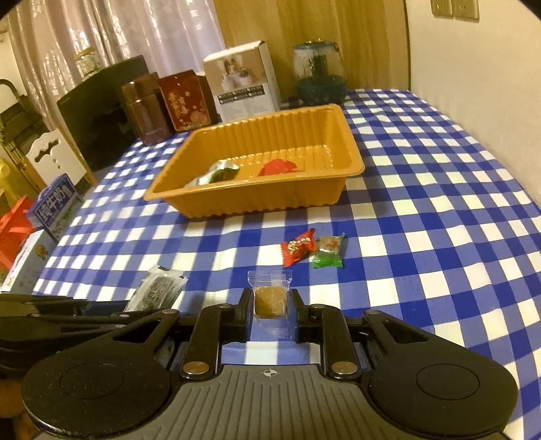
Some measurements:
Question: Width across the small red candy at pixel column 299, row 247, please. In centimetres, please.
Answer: About 2.3 cm, judging by the image.

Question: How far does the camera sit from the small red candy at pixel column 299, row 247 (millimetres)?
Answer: That's 255 mm.

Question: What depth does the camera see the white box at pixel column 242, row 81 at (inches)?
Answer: I'd estimate 19.1 in.

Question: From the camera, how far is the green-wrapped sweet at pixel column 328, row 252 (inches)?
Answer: It's about 9.5 in away.

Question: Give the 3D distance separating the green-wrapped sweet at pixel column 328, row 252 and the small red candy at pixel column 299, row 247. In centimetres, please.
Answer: 3.0 cm or so.

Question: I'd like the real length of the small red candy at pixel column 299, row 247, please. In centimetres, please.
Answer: 3.9 cm, roughly.

